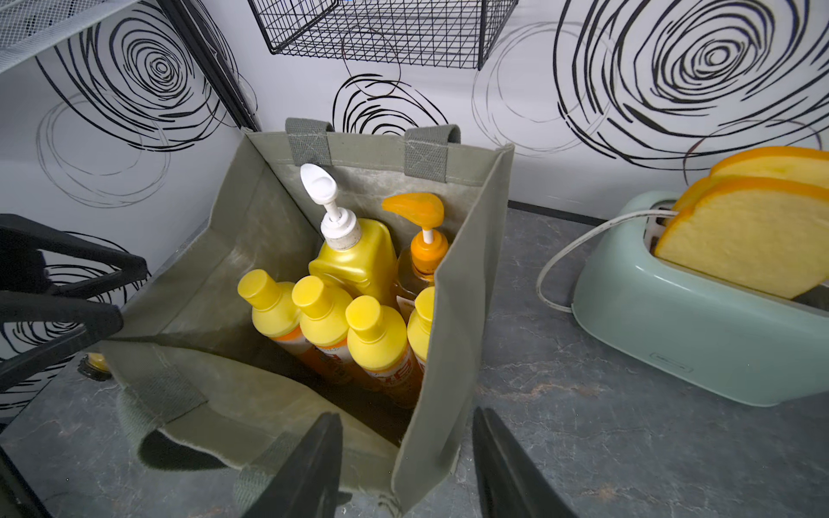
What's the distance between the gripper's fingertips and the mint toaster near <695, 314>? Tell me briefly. It's 33.7 cm.
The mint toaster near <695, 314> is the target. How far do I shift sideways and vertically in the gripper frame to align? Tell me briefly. Move the gripper 28.0 cm right and 8.4 cm down.
